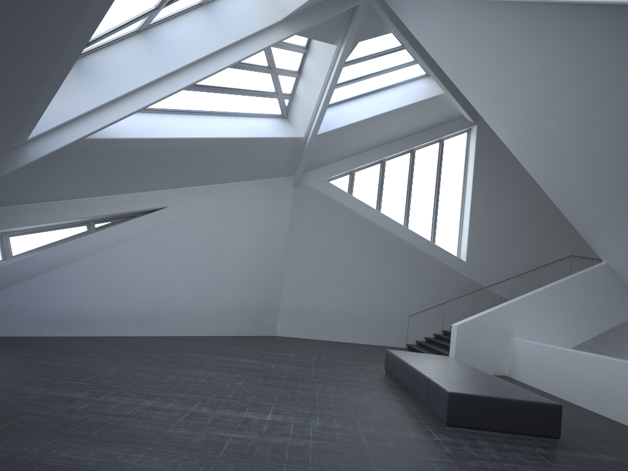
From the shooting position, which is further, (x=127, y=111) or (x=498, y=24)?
(x=127, y=111)

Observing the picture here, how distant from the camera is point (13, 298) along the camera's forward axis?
11699 mm

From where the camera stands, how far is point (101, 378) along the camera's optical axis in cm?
821

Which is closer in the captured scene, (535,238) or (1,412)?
(1,412)

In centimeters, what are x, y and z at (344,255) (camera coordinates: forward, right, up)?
(2098, 117, -77)

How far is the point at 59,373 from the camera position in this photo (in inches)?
325

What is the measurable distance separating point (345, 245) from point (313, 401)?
12916mm

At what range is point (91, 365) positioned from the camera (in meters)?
9.28

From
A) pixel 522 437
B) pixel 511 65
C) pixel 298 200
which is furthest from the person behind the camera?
pixel 298 200

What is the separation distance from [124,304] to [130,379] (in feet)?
20.2

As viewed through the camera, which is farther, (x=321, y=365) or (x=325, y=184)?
(x=325, y=184)

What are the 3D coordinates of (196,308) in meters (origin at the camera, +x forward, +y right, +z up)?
(16.44, -3.55, -2.22)

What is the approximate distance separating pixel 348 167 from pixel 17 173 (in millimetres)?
12516

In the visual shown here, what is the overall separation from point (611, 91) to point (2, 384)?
396 inches

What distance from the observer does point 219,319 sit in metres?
17.3

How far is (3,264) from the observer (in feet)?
38.2

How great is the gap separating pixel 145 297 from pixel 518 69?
1076 centimetres

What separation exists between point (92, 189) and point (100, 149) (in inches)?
53.8

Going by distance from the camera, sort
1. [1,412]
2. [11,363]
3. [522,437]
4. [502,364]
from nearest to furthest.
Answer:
[1,412]
[522,437]
[11,363]
[502,364]

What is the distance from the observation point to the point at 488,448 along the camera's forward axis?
21.8 ft

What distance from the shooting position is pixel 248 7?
12628mm

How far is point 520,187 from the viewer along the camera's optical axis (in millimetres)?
23440

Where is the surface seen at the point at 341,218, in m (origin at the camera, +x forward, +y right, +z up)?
(21.06, 1.06, 0.65)
